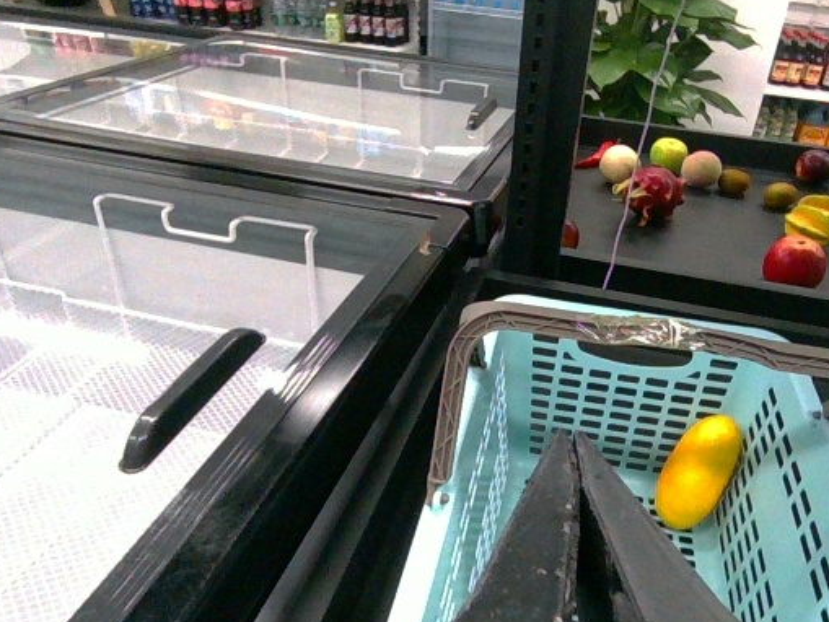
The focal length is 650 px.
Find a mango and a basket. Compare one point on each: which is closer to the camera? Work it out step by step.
Mango: at (701, 468), depth: about 60.8 cm
Basket: at (824, 578), depth: about 42.8 cm
Compare the depths: 42.8 < 60.8
Closer to the camera: basket
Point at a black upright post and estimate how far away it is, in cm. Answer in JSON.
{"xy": [554, 93], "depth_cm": 78.7}
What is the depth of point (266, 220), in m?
0.890
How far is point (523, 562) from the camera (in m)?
0.071
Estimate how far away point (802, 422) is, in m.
0.508
